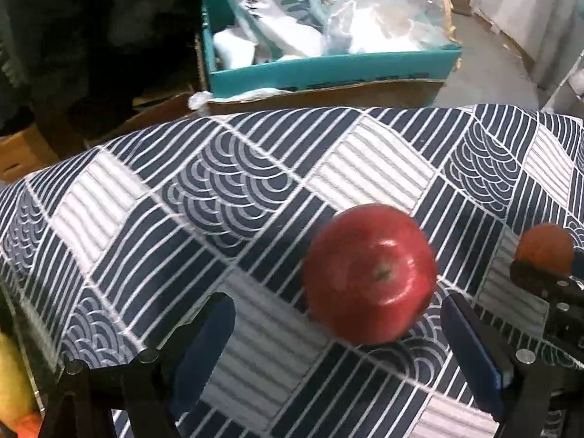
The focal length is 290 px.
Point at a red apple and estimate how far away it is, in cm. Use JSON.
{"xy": [370, 272], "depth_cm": 12.4}
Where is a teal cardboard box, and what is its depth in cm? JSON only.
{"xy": [328, 73], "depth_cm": 31.5}
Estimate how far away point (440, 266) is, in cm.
19.6
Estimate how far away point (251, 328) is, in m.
0.15
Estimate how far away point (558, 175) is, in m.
0.25
